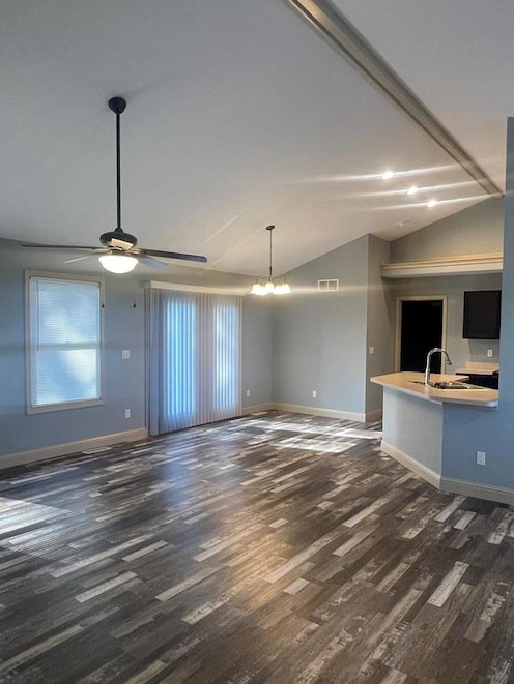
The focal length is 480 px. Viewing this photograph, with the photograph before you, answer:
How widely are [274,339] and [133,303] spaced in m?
3.25

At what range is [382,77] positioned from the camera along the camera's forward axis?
363cm

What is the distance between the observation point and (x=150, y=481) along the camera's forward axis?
479 cm

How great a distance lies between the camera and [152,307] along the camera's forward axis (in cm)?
691

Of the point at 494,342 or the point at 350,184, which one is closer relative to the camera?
the point at 350,184

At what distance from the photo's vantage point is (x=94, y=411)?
624 cm

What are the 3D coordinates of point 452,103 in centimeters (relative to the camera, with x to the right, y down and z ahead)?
(164, -199, 398)

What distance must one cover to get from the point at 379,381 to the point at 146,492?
2.88 metres

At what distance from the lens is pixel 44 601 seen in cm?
267

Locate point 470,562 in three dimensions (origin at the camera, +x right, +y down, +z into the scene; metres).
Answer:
(1.40, 1.45, 3.03)

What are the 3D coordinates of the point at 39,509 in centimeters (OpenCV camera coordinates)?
(-183, 142, 406)

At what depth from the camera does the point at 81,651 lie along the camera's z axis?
2.25 metres

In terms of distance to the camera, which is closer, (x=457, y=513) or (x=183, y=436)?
(x=457, y=513)

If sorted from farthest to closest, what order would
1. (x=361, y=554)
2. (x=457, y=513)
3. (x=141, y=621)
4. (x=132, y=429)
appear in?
(x=132, y=429), (x=457, y=513), (x=361, y=554), (x=141, y=621)

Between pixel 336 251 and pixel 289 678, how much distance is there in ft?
22.7

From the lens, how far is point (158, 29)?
2.91m

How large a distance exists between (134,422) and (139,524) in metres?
3.17

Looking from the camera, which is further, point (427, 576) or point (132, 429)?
point (132, 429)

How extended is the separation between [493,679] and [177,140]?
13.7ft

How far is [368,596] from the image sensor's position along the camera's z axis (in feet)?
8.70

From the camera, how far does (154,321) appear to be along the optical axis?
6.95m

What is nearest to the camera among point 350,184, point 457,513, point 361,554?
point 361,554

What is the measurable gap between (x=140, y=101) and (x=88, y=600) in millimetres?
3296
